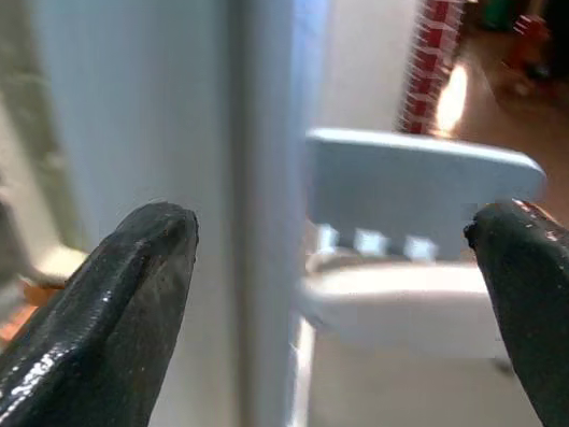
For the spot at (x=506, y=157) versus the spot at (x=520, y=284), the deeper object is the spot at (x=506, y=157).
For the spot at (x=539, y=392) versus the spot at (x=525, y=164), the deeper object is the spot at (x=525, y=164).
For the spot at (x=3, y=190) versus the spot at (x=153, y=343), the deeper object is the spot at (x=3, y=190).
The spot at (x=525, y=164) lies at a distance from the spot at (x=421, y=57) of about 15 inches.
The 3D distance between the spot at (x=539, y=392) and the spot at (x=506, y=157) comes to 23 inches.
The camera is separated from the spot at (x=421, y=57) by 34 inches.
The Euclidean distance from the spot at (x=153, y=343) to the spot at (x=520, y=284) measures 3 inches.
